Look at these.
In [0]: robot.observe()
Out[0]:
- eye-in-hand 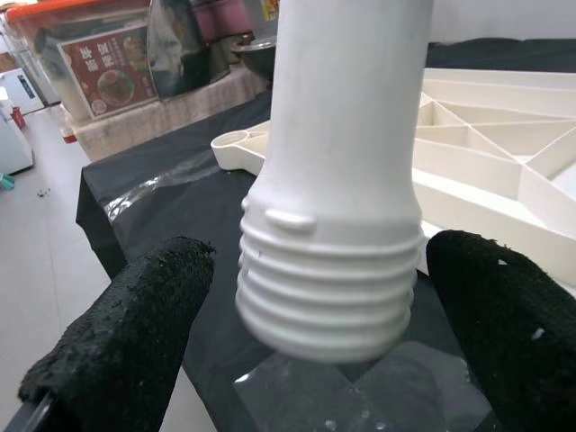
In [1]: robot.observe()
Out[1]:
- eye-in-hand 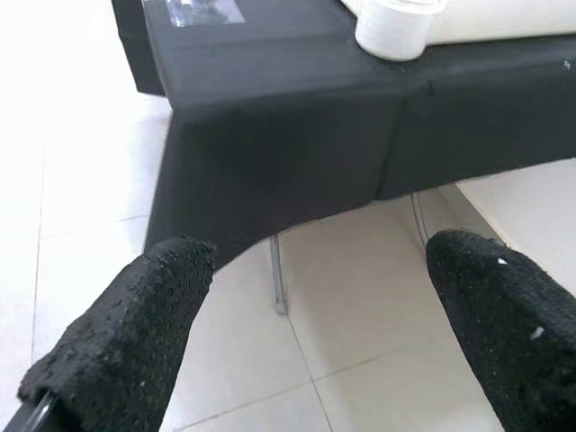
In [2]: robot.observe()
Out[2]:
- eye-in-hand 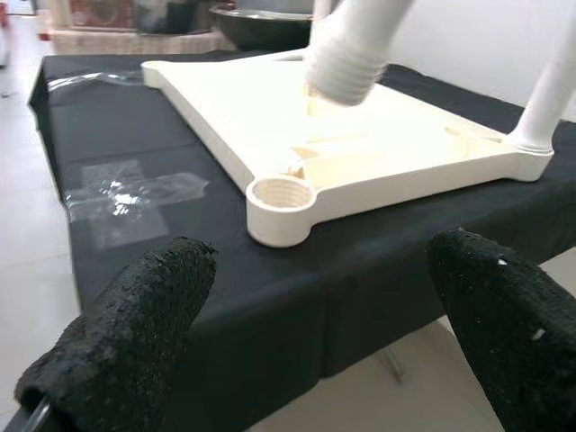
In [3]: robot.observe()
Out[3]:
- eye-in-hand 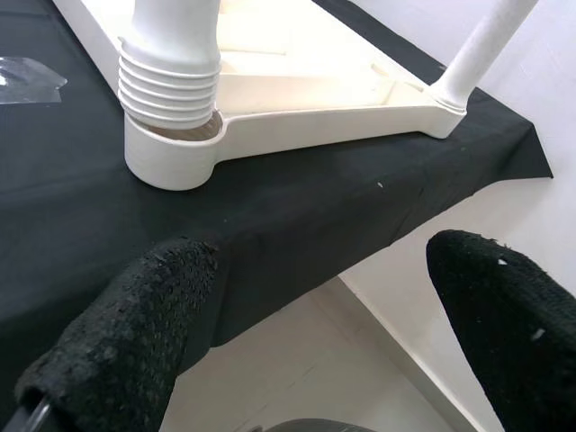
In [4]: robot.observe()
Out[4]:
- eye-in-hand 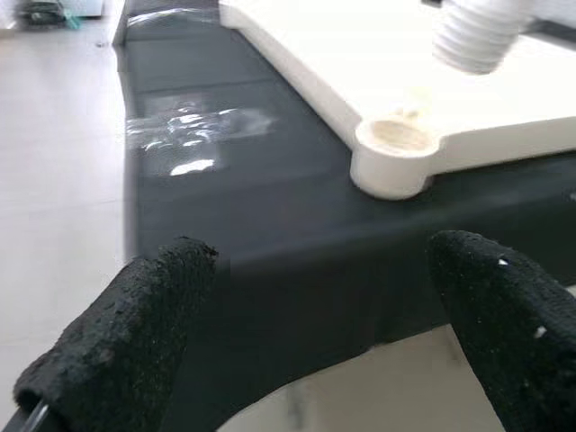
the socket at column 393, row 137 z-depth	0.278 meters
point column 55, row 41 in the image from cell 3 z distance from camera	0.284 meters
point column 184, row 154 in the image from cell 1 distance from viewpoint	0.270 meters
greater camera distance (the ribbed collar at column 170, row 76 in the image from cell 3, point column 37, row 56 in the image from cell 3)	Point column 37, row 56 in the image from cell 3
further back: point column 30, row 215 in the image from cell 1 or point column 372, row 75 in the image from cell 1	Point column 30, row 215 in the image from cell 1
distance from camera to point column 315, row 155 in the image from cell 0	0.069 meters
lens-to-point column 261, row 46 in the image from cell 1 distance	0.358 meters
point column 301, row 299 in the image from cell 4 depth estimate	0.229 meters
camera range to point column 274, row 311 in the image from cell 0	0.072 meters
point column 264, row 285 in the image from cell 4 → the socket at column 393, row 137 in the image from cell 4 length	0.152 meters
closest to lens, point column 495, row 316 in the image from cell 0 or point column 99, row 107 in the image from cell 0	Point column 495, row 316 in the image from cell 0
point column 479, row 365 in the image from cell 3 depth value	0.078 meters
